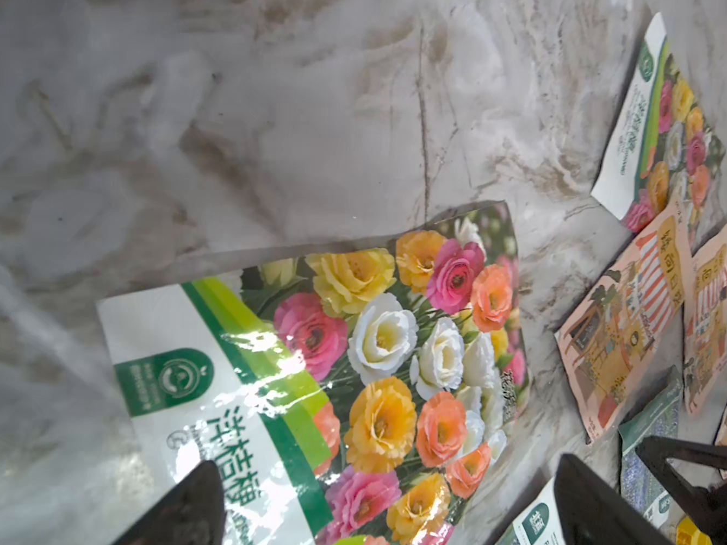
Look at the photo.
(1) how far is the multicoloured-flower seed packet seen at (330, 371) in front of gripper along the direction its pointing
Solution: Approx. 0.049m.
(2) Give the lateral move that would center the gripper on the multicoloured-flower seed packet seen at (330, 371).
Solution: Probably 0.024m left.
